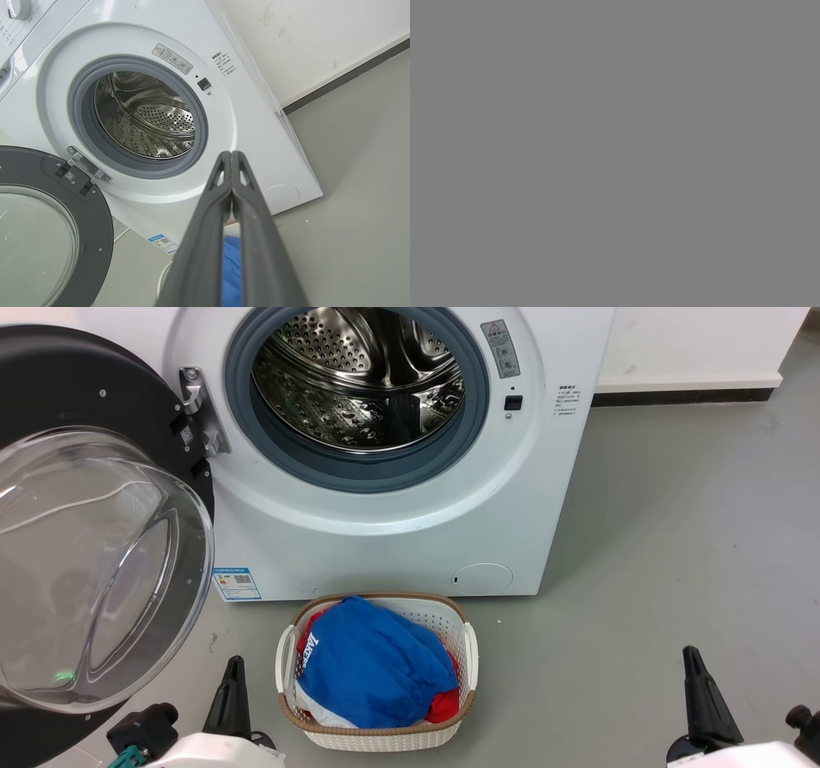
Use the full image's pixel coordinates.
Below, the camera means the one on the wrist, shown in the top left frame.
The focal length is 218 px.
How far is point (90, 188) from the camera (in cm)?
58.9
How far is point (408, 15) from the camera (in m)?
0.88
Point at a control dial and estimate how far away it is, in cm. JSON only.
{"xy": [17, 1], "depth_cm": 39.0}
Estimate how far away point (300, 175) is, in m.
0.59
